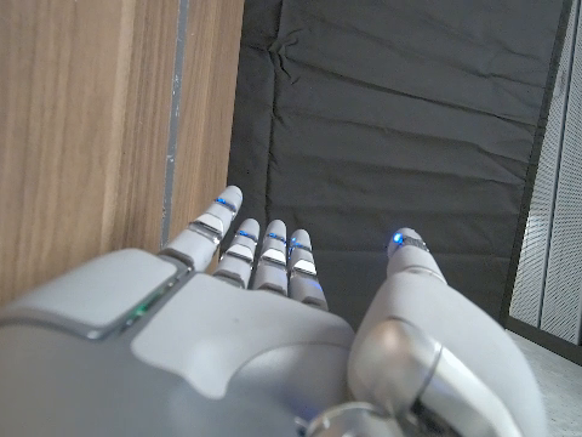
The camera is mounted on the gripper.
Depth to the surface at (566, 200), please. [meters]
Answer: approx. 1.182m
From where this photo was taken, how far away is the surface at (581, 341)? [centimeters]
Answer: approx. 107.1cm
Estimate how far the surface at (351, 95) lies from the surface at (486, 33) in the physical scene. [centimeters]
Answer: approx. 41.7cm
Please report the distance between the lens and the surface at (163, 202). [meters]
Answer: approx. 0.247m
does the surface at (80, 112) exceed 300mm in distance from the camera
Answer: no
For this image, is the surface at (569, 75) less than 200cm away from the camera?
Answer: yes
